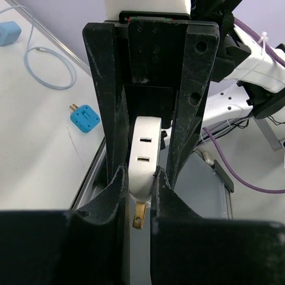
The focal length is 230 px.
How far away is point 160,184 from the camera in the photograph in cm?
11.0

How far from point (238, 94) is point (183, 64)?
0.361 m

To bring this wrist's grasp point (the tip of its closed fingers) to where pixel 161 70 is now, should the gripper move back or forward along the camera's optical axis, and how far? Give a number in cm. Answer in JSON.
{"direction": "forward", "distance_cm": 1.9}

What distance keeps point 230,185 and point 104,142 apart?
0.625 meters

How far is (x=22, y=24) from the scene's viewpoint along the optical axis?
58.1 cm

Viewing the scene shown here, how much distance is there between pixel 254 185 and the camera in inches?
38.44

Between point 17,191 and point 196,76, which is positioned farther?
point 17,191

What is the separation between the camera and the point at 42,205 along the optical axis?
0.396m

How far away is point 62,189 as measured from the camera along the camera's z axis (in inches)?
17.22

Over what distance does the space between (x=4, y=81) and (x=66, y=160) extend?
0.637 feet

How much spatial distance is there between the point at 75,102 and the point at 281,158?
786 millimetres

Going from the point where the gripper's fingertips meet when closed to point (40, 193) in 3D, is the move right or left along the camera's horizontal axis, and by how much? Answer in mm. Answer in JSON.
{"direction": "left", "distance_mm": 177}

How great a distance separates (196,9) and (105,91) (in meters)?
0.118

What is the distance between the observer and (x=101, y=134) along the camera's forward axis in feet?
1.909

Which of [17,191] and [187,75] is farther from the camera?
[17,191]

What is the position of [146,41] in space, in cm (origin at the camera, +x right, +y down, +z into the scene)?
(0.3, -6.8, 15.5)

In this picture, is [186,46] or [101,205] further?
[186,46]

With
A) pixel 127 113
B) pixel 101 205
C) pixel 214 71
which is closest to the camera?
pixel 101 205

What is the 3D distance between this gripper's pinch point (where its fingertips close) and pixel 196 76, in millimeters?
70

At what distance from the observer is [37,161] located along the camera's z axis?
43.0cm

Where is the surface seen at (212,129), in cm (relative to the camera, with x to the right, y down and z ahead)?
(24.1, -4.6, 78.4)

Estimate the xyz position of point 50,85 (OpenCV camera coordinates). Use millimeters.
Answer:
(-209, -131, 542)

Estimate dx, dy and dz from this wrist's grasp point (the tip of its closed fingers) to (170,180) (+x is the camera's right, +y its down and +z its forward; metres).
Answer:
(0.018, 0.008, 0.016)

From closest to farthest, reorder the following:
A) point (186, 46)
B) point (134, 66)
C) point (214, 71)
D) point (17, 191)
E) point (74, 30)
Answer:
point (186, 46) < point (134, 66) < point (214, 71) < point (17, 191) < point (74, 30)

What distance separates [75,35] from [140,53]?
60.6 centimetres

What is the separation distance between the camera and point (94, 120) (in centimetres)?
56.4

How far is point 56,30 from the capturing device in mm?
679
